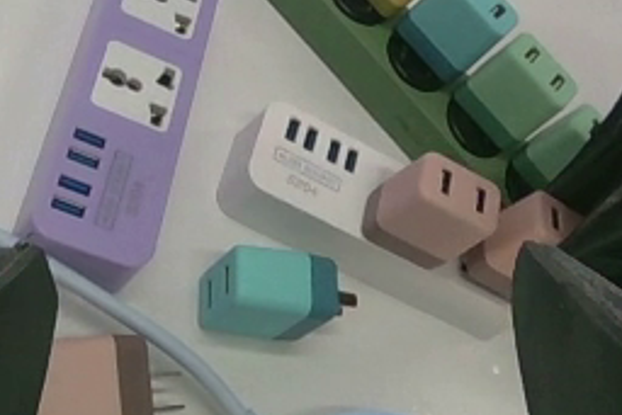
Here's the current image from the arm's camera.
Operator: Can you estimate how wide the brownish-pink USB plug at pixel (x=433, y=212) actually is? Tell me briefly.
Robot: Somewhere near 0.049 meters.
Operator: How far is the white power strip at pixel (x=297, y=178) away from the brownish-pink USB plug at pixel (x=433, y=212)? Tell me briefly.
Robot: approx 0.060 meters
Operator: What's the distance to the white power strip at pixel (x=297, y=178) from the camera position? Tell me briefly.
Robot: Estimated at 0.413 meters.
